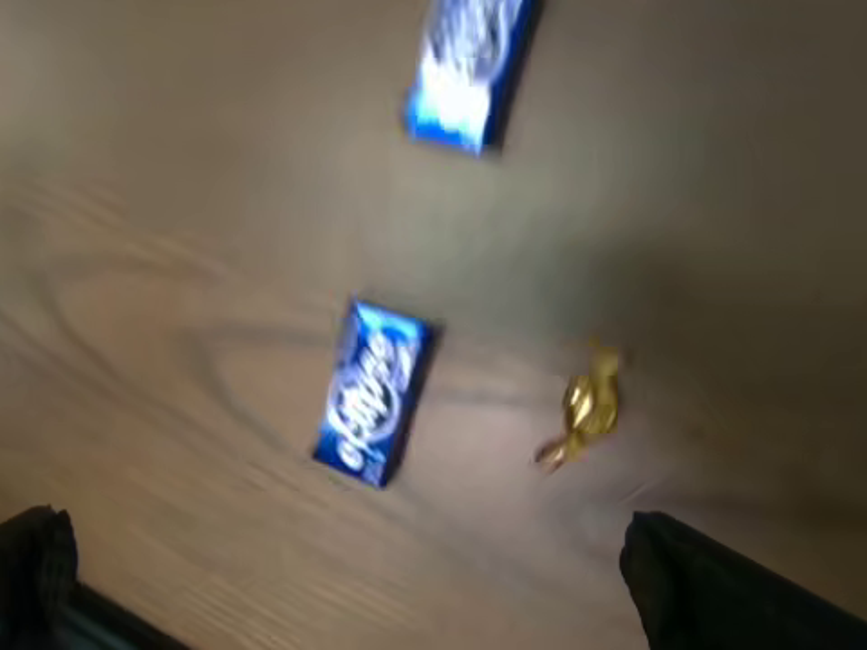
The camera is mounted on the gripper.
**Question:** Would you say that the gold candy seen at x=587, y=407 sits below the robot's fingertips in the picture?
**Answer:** no

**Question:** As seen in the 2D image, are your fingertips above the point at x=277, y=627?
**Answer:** yes

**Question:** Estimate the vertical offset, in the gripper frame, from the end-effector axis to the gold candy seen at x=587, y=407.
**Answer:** down: 6.4 cm

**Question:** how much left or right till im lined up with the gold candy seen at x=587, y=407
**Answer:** right: 9.0 cm

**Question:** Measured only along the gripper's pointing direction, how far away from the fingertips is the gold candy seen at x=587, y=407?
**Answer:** about 12.0 cm

